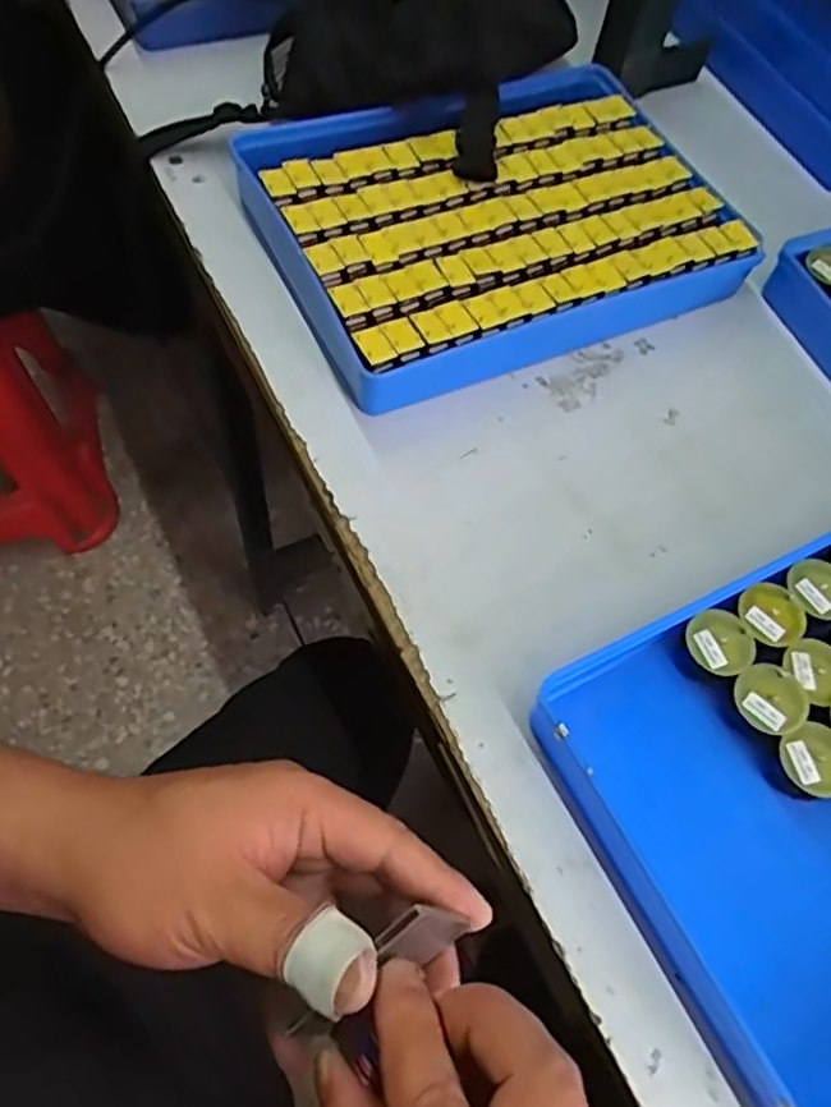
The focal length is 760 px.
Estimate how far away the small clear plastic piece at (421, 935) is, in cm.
26.5
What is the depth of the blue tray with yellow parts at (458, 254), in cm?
53.3
